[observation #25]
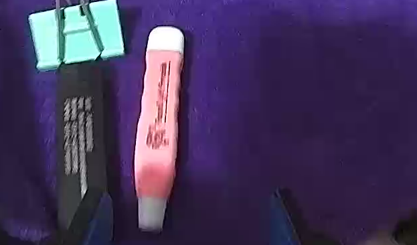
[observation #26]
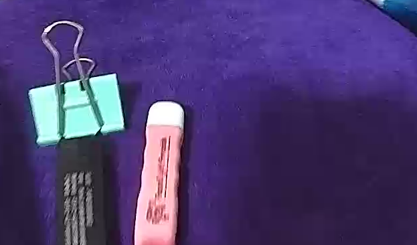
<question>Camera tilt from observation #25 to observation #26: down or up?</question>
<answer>Up</answer>
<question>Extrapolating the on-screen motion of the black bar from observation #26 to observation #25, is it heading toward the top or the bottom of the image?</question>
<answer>The top</answer>
